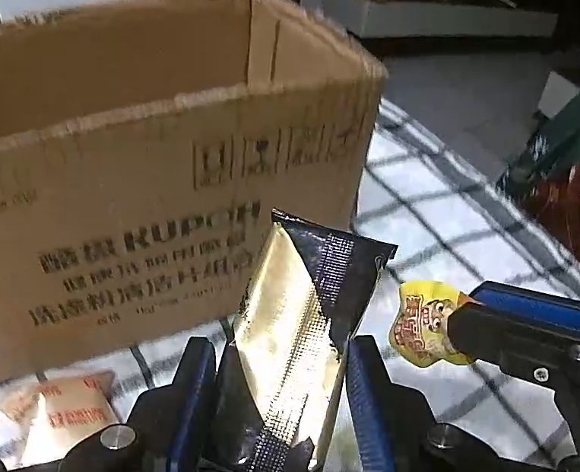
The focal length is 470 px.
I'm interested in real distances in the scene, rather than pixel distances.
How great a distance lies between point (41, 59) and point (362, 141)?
200 millimetres

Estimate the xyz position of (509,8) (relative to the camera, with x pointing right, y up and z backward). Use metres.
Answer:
(1.446, 1.477, -2.557)

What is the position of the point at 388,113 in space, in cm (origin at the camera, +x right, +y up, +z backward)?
(10.6, 13.1, -48.2)

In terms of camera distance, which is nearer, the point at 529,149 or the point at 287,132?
the point at 287,132

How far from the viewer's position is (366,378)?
102 mm

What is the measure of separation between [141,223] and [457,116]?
210.2 cm

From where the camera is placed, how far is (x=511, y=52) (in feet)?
9.405

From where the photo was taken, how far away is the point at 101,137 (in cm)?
15.3

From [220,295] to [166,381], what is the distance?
57mm

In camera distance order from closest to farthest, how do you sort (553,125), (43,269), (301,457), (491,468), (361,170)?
(491,468) < (301,457) < (43,269) < (361,170) < (553,125)

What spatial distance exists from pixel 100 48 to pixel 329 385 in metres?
0.250

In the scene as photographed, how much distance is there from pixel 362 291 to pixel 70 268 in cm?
13.0

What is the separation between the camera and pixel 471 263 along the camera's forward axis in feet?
1.099

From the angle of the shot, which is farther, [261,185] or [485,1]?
[485,1]

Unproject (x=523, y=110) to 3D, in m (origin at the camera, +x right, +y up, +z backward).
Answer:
(1.248, 0.667, -2.212)

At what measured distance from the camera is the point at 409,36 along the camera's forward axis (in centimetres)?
251.1

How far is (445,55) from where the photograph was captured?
8.549ft

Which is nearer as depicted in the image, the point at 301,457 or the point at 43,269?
the point at 301,457

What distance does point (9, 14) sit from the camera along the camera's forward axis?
102.0cm

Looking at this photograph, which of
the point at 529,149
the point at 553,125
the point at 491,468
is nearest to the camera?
the point at 491,468

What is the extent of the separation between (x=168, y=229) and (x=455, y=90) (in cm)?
235.3

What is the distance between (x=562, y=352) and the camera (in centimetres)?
11.5

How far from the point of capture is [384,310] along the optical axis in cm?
29.6
